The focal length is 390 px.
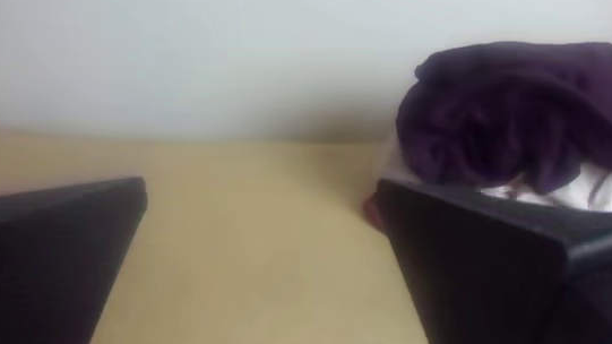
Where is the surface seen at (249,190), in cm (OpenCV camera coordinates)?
(-6.8, 2.3, 46.8)

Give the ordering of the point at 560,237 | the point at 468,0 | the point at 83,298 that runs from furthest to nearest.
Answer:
the point at 468,0 > the point at 83,298 > the point at 560,237

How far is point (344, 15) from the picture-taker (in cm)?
61.2

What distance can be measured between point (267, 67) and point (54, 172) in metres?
0.406

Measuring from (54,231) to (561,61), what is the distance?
0.338 m

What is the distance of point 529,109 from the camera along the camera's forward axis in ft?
0.885

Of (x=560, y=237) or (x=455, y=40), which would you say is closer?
(x=560, y=237)

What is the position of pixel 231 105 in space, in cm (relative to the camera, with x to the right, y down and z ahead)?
(-14.0, -12.3, 71.5)

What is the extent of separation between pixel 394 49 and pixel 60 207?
0.636 meters

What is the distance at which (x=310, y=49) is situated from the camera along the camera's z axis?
2.124 ft

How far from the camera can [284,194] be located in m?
0.460

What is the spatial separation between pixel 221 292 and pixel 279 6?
493 mm

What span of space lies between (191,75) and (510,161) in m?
0.585

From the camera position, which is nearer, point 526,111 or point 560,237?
point 560,237

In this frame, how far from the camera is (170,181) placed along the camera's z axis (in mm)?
491

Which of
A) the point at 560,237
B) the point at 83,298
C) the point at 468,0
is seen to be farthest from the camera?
the point at 468,0

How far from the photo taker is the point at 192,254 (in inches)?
13.96

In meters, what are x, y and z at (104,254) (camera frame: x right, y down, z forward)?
(-0.046, 0.022, 0.082)

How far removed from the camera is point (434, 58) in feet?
1.111

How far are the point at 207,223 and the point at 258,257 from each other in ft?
0.273

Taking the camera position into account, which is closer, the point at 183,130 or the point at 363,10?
the point at 363,10

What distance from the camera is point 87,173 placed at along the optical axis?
50.4 cm

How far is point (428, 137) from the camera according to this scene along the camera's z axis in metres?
0.324
